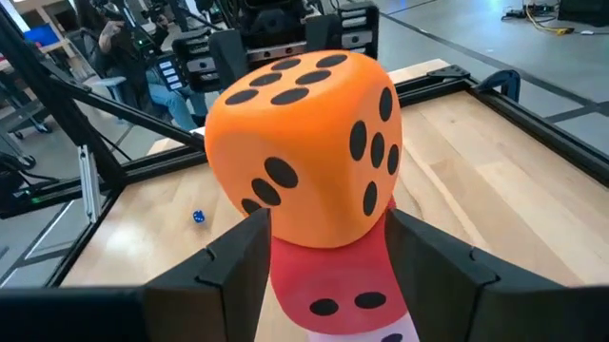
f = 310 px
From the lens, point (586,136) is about 1.57 meters away.
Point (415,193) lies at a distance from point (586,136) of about 1.76 meters.
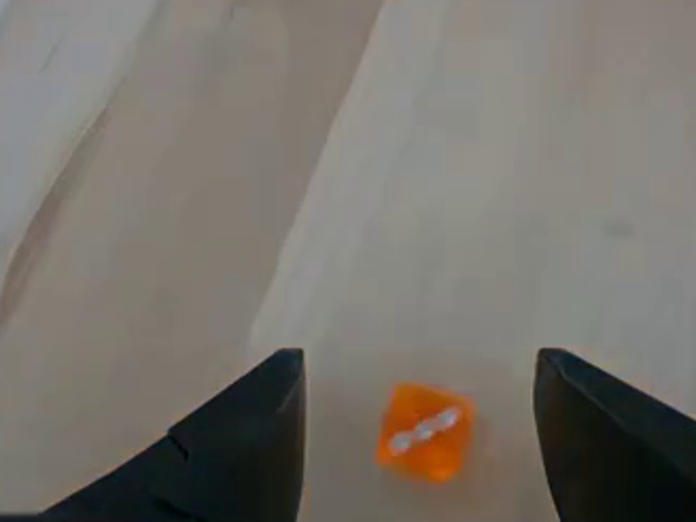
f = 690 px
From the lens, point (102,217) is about 0.14 meters away.
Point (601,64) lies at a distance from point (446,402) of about 0.08 meters.
